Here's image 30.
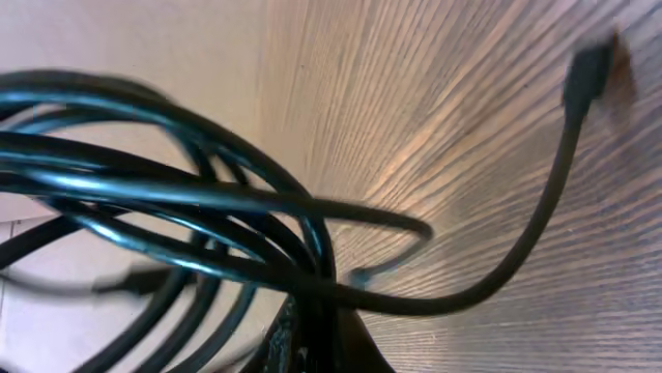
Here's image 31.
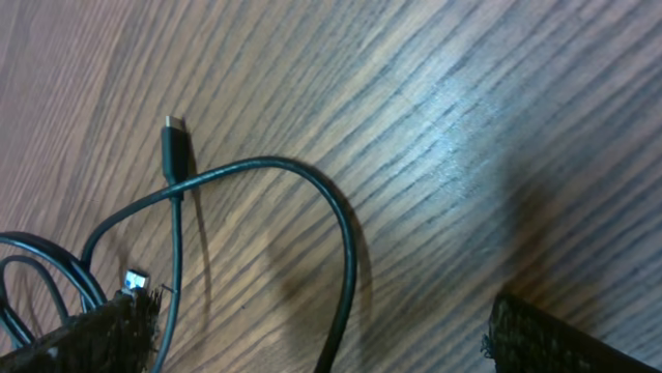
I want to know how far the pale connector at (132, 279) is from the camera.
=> 18.8 centimetres.
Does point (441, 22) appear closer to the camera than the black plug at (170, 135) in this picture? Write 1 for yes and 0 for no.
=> 1
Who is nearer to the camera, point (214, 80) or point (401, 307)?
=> Point (401, 307).
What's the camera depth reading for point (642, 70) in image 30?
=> 11.5 centimetres.
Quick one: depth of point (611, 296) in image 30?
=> 13.8 centimetres.
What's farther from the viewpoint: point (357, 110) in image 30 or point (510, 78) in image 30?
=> Point (357, 110) in image 30.
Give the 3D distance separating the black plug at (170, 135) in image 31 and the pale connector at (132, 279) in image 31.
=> 9.0 centimetres.
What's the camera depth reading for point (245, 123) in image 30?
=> 78.2 centimetres.
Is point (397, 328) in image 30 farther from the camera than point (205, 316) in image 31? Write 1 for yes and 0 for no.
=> 1
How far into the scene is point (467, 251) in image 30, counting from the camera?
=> 20.9 centimetres.
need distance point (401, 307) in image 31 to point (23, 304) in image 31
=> 28.6 centimetres.
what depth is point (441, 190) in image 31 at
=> 11.5 centimetres.
